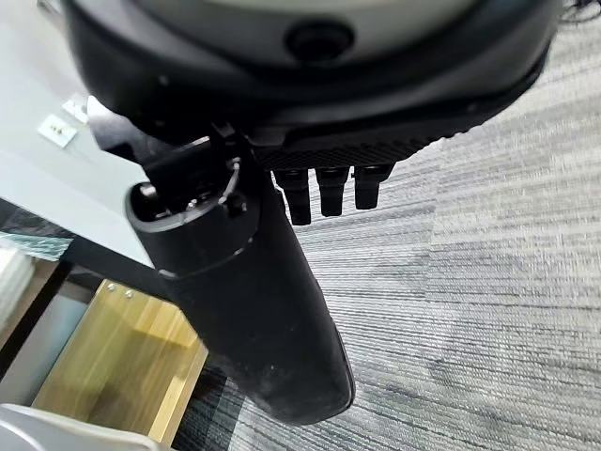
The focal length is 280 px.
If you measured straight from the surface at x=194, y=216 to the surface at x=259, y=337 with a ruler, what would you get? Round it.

4 centimeters

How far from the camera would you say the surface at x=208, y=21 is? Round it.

4 centimeters

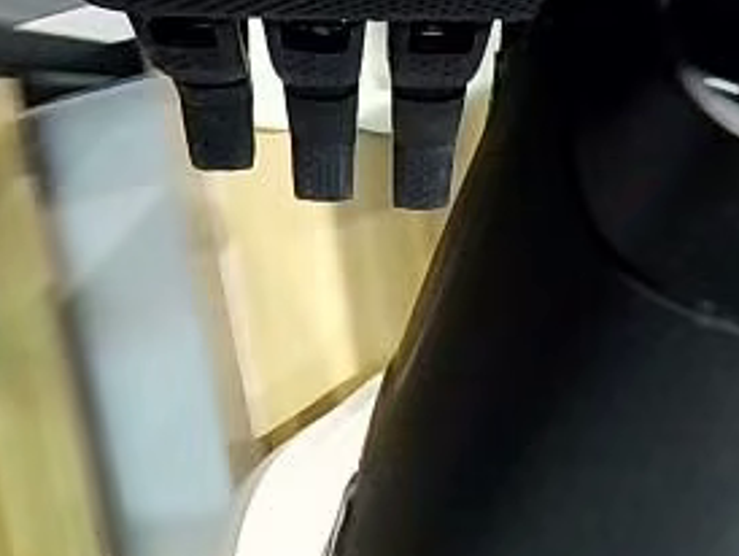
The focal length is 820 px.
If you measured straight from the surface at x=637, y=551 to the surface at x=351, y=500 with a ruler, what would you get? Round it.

4 centimeters

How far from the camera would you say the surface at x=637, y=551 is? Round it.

7 centimeters

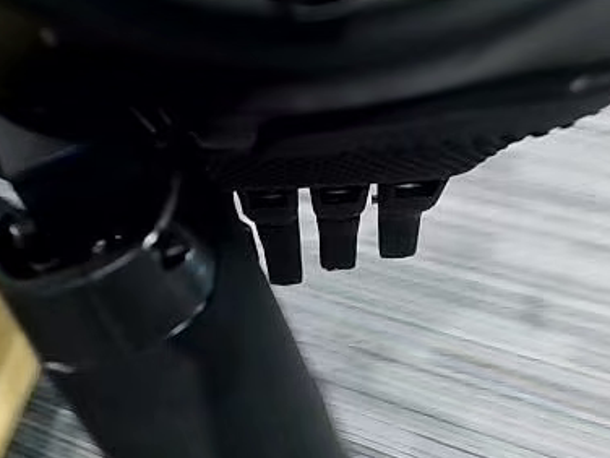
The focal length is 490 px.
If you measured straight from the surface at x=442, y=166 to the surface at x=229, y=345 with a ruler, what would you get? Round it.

4 centimeters

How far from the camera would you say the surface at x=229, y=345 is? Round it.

6 centimeters

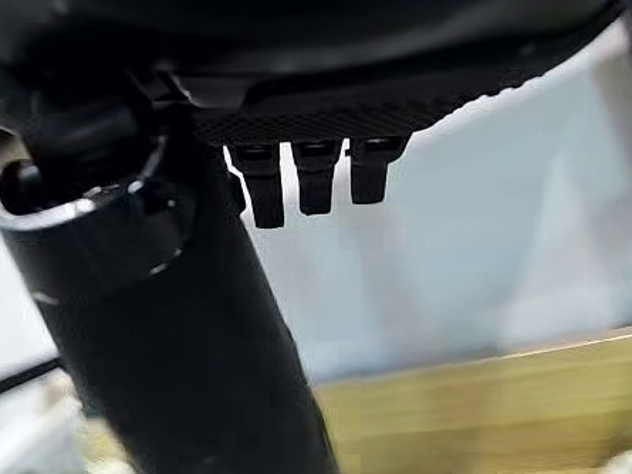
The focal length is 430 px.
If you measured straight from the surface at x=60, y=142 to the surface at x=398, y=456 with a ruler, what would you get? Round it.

30 centimeters

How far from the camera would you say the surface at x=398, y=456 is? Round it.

29 centimeters

